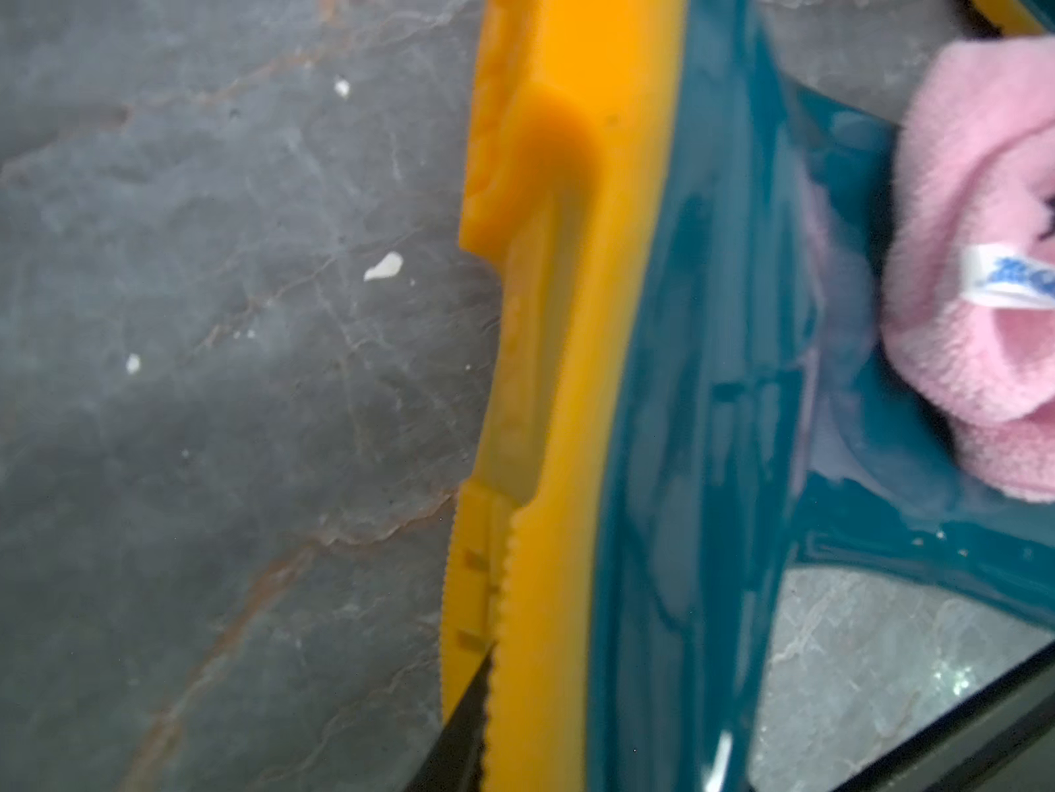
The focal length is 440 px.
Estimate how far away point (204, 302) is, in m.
0.12
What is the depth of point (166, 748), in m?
0.10
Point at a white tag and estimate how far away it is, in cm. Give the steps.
Pixel: (1009, 278)
Opposite edges: (1020, 308), (1023, 255)
Apparent size = sqrt((1023 - 1020)^2 + (308 - 255)^2) = 53 px
True size ≈ 1.5 cm
Distance from the camera = focal length * true size / apparent size = 440 * 1.5 / 53 = 12.5 cm
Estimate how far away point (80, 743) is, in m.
0.10
